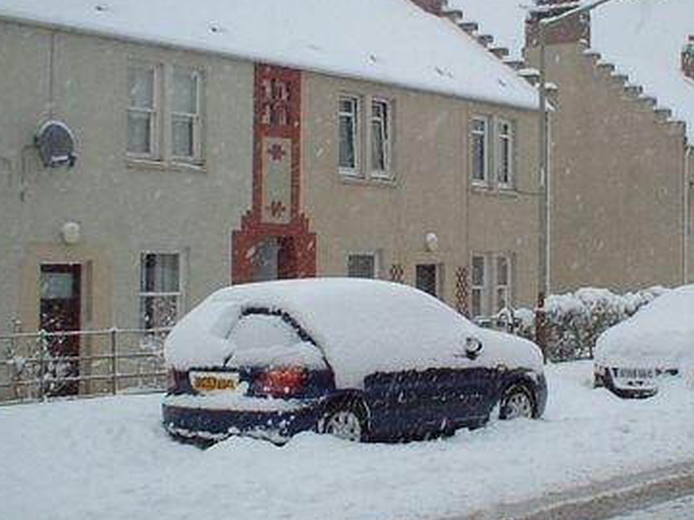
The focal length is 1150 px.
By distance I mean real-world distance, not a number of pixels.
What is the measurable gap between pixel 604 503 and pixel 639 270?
25.4 m

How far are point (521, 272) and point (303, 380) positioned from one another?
17638 millimetres

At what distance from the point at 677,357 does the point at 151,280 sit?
367 inches

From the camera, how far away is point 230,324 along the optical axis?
1180cm

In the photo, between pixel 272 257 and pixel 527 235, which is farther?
pixel 527 235

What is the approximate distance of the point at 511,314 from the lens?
22.6m

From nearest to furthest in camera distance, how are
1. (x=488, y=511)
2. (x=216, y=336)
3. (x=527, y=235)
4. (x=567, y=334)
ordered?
(x=488, y=511) → (x=216, y=336) → (x=567, y=334) → (x=527, y=235)

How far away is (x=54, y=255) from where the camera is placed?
19.0 meters

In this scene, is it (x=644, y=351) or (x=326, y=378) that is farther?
(x=644, y=351)

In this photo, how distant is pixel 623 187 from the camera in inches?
1376

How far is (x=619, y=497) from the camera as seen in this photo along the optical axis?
10444 mm

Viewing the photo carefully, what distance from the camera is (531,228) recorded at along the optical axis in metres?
28.6

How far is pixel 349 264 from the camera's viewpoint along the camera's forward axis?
24264mm

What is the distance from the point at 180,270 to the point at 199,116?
2.83m

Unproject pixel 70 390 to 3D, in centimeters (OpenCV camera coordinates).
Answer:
(-460, 217, 1943)

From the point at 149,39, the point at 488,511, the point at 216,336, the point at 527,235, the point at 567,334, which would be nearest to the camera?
the point at 488,511

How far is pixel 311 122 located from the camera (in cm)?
2285

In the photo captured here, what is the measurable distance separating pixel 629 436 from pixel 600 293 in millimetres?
11436

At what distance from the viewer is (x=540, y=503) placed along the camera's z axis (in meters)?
10.1

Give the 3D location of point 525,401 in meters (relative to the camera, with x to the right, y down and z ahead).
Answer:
(2.18, 1.74, 14.01)

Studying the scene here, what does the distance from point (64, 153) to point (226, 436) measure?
28.6 feet

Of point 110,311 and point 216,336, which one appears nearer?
point 216,336

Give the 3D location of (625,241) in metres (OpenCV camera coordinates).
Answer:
(8.52, -0.56, 34.86)
